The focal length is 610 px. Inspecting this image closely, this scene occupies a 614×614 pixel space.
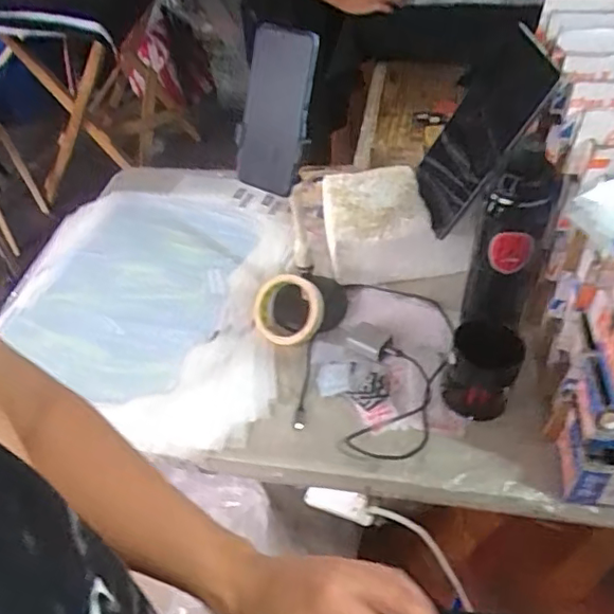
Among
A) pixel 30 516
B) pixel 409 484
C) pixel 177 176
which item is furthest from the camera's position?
pixel 177 176

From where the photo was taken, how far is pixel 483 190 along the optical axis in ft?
2.345

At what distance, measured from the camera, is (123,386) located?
0.784 meters

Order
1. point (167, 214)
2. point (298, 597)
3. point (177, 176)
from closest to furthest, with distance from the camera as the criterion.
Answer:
point (298, 597) < point (167, 214) < point (177, 176)

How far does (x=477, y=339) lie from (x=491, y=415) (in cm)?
10.0

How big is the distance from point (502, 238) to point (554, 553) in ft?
3.161

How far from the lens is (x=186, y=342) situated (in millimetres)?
835

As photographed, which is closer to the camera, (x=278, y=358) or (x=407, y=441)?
(x=407, y=441)

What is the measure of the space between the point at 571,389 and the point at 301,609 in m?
0.388

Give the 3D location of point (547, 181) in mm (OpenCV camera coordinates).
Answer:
(258, -134, 652)

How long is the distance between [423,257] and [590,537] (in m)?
0.844

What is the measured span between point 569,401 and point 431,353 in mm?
211

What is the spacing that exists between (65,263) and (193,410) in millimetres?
418

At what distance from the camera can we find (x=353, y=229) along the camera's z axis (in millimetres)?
853

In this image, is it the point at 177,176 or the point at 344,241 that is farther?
the point at 177,176

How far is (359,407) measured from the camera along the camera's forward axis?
766 mm

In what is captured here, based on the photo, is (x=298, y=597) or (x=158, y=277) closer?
(x=298, y=597)

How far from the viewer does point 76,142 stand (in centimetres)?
234.0

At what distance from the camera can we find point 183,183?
1160 millimetres

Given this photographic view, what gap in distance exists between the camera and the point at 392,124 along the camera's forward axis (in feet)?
4.648

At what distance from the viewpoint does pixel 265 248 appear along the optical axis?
1008 mm

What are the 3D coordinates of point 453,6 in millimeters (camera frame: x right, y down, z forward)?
(368, -753, 1526)

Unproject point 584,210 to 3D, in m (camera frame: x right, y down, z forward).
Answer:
(0.221, -0.077, 0.483)
